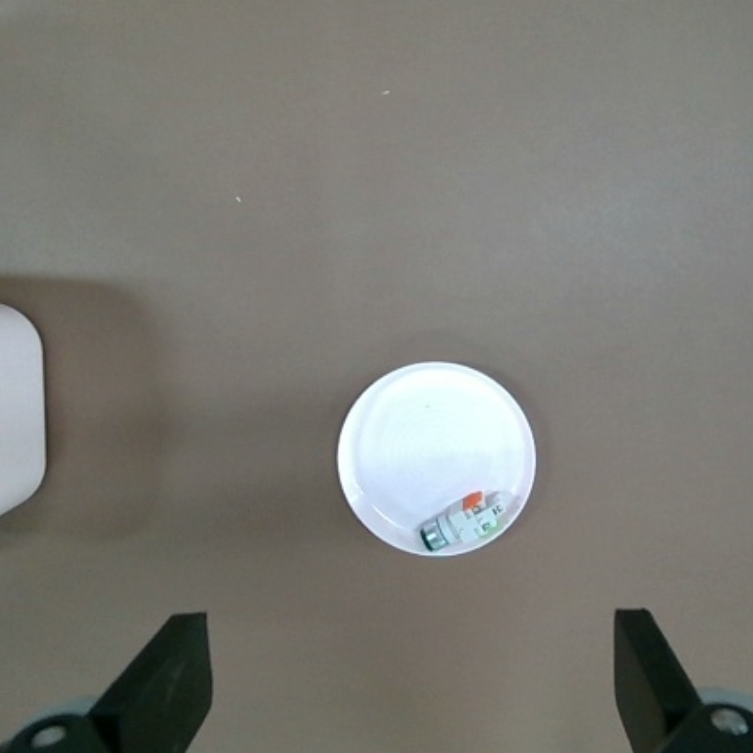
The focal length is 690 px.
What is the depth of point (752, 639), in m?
0.67
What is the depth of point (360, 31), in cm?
61.8
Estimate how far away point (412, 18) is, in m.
0.61
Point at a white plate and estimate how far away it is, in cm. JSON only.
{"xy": [437, 433], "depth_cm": 65.1}
